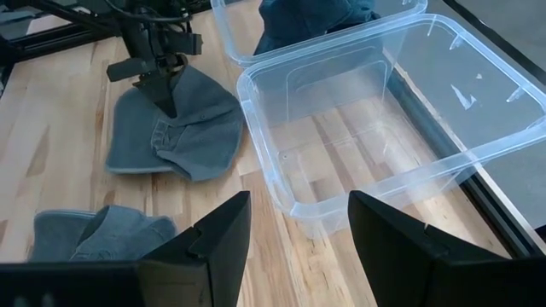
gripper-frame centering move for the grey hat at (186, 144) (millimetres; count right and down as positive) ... -155, 84
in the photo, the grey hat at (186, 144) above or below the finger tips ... above
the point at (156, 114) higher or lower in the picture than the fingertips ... higher
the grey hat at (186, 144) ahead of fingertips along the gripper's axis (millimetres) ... 320
